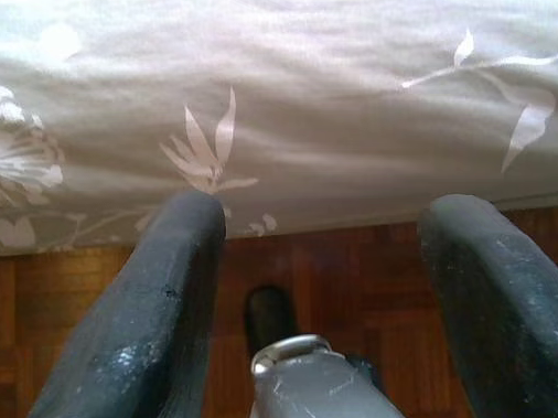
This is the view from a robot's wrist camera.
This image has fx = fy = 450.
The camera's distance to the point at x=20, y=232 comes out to 32.0 cm.
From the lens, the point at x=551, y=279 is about 6.5 cm away.
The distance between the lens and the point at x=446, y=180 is 27.6 cm.
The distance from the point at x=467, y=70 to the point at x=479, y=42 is 1.6 cm.
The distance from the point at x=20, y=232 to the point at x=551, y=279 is 34.0 cm.
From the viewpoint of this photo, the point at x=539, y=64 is 23.9 cm away.
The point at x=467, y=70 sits 23.9 cm from the camera.
